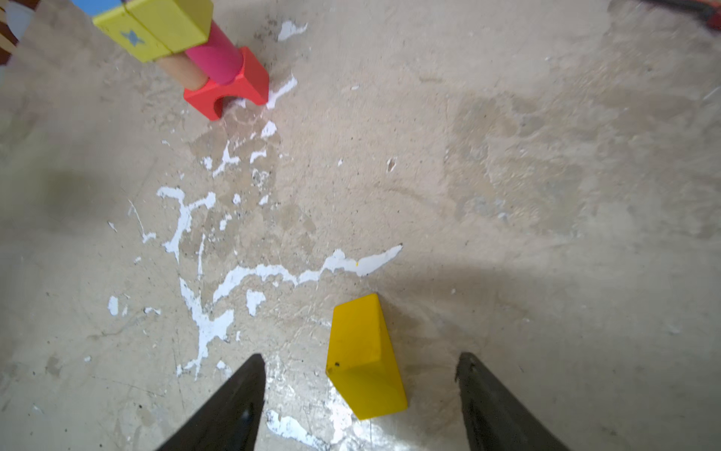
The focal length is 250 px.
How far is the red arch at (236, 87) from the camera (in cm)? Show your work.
Real size ≈ 6.6 cm
Edge pixels: (202, 114), (263, 67)
Apparent size = √((263 - 202)² + (114 - 67)²) = 77 px
Depth = focal length × real size / apparent size = 250 × 6.6 / 77 = 21.4 cm
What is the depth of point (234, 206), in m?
0.202
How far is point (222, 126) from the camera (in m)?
0.229
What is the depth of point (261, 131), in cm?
21.4
